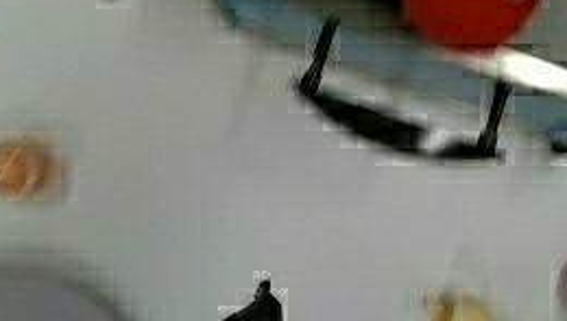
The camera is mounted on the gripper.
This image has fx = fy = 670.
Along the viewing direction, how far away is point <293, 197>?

That's 568 mm.

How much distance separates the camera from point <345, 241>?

Estimated at 564 mm.

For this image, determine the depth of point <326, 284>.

The camera is 558 mm from point <326, 284>.

